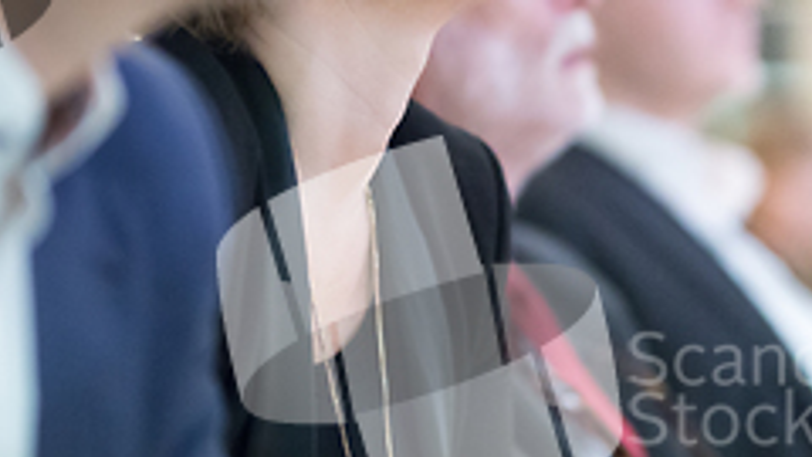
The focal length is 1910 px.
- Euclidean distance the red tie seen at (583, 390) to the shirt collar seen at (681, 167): 0.3m.
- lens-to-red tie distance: 2.0m.
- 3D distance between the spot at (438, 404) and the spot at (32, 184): 0.4m.
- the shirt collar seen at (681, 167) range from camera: 2.2m.
